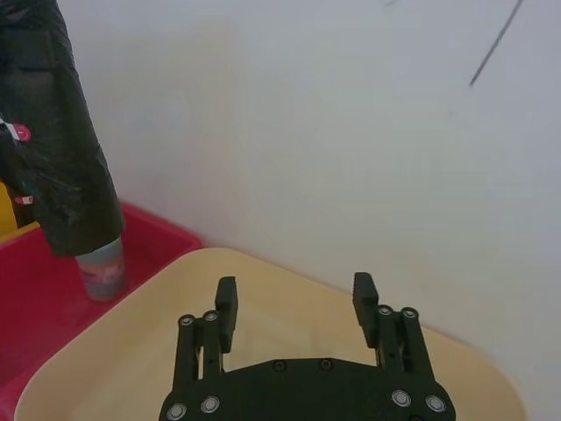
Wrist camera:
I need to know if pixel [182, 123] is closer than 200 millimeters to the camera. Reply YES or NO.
NO
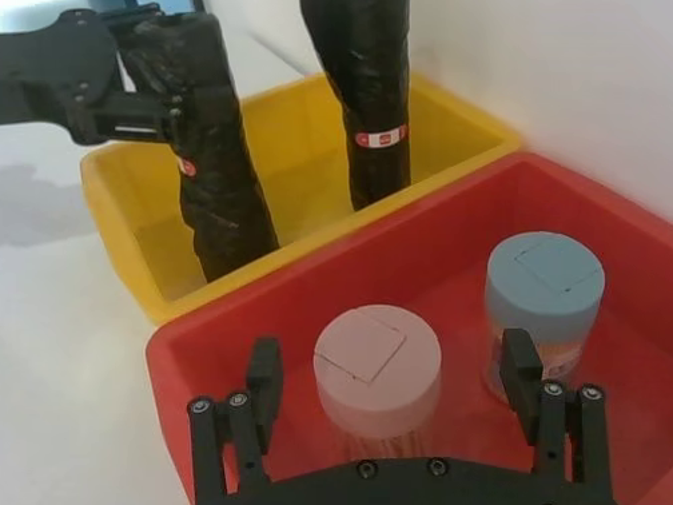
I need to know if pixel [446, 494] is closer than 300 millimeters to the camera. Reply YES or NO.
YES
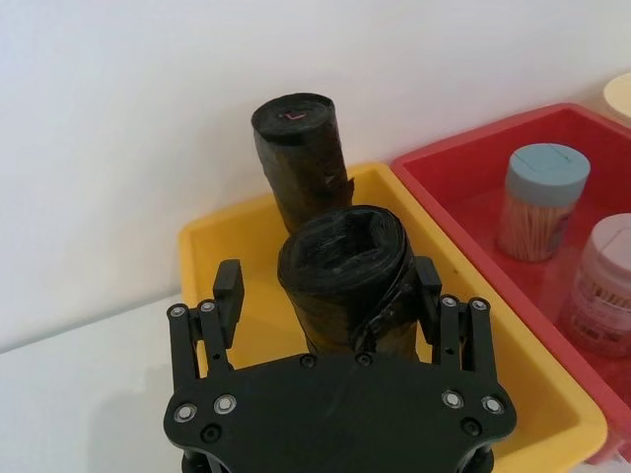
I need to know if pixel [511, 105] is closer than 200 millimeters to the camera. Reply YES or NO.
NO
